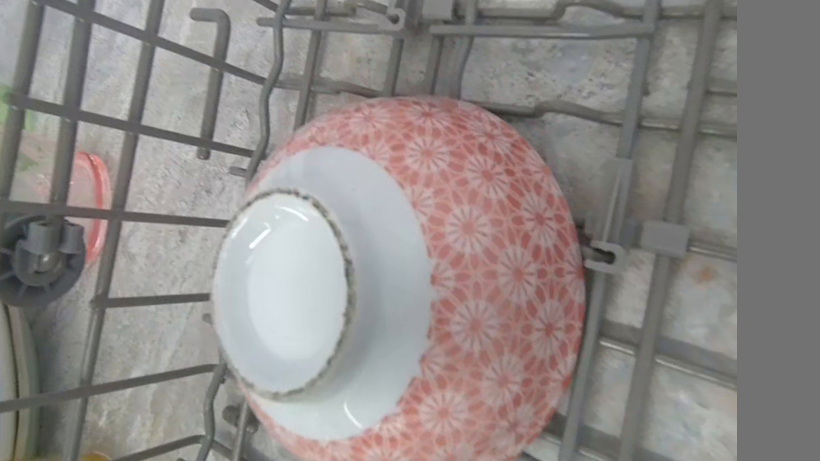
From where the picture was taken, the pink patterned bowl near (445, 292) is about 12.6 cm away.
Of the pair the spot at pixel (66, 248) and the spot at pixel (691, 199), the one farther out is the spot at pixel (66, 248).
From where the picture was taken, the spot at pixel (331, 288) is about 12.5 cm away.
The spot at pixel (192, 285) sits 26.5 cm from the camera.
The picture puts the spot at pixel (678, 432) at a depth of 14.0 cm.
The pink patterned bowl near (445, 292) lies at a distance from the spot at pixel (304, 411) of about 4.6 cm.
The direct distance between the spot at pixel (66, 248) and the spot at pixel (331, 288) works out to 10.8 cm.
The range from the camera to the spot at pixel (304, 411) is 14.0 cm.
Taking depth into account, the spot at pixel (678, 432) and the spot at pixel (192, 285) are 20.6 cm apart.
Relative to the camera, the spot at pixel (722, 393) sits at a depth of 13.3 cm.
